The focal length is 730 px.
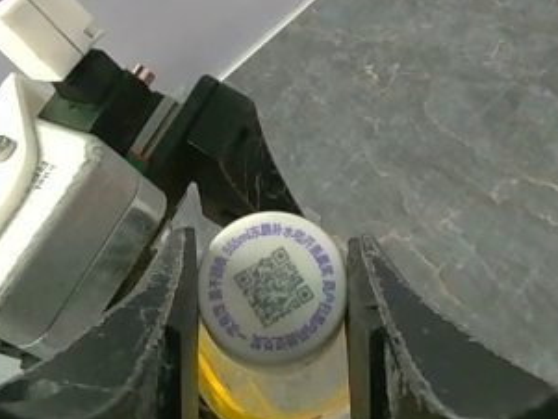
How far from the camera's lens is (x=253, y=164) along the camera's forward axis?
223 mm

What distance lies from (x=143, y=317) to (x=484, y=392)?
48 millimetres

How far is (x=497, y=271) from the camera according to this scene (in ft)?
1.491

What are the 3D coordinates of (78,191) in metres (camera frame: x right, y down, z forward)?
(-0.038, -0.004, 0.140)

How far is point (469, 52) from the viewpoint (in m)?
0.544

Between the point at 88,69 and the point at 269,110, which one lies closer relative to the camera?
the point at 88,69

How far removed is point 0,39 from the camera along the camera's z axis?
0.142m

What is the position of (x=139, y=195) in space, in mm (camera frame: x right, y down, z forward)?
(-29, -3, 151)

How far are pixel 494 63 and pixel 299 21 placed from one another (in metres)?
0.223

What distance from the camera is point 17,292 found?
0.136 meters

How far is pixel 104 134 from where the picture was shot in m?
0.151

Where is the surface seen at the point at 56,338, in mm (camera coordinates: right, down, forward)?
(-44, 25, 146)

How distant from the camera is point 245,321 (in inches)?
5.36

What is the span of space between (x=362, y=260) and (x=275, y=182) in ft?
0.377

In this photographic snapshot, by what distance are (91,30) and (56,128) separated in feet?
0.071

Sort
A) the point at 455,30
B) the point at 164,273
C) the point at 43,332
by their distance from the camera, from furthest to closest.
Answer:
1. the point at 455,30
2. the point at 43,332
3. the point at 164,273

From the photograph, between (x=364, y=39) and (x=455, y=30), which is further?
(x=364, y=39)

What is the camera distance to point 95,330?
97mm

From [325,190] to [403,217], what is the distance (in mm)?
78

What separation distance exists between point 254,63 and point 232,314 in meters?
0.583

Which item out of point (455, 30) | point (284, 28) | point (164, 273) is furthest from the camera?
point (284, 28)

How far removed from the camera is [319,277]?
13.9 cm

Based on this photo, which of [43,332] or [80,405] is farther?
[43,332]
